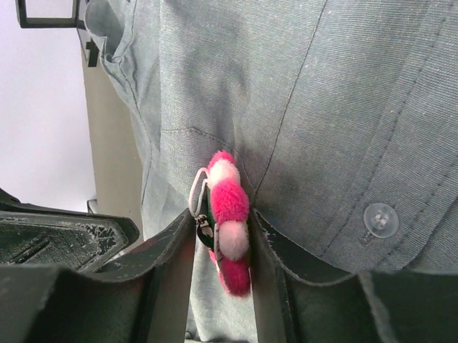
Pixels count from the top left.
In this image, the grey garment at (x=330, y=98) sits on the gripper's right.
